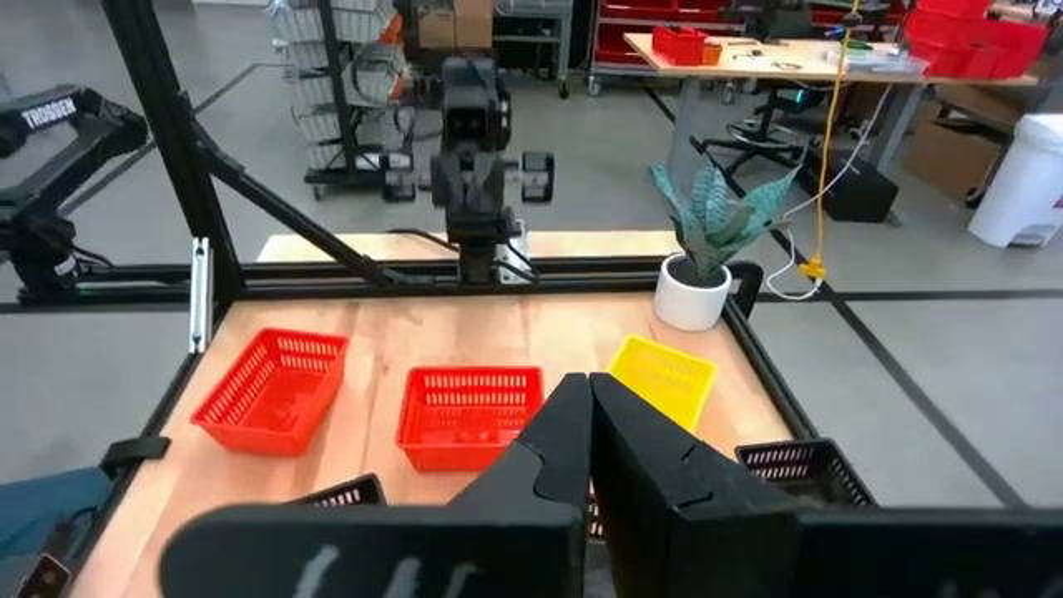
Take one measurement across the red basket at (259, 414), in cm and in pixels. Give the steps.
Physical size ~ 15.3 cm
Edge pixels: (236, 449), (321, 336)
Apparent size = sqrt((321 - 236)**2 + (449 - 336)**2) = 141 px
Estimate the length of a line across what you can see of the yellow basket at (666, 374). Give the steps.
Physical size ~ 10.9 cm
Edge pixels: (612, 364), (704, 398)
Apparent size = sqrt((704 - 612)**2 + (398 - 364)**2) = 98 px
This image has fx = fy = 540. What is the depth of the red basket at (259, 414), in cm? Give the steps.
Distance from the camera = focal length * physical size / apparent size = 540 * 15.3 / 141 = 58.6 cm
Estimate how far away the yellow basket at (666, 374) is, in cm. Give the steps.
Distance from the camera = focal length * physical size / apparent size = 540 * 10.9 / 98 = 60.1 cm
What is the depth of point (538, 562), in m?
0.036
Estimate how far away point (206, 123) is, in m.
3.389
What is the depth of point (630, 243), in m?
0.929
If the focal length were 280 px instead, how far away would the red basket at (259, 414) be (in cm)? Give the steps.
Distance from the camera = focal length * physical size / apparent size = 280 * 15.3 / 141 = 30.4 cm
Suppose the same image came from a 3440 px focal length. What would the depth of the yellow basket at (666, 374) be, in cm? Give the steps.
Distance from the camera = focal length * physical size / apparent size = 3440 * 10.9 / 98 = 382.6 cm
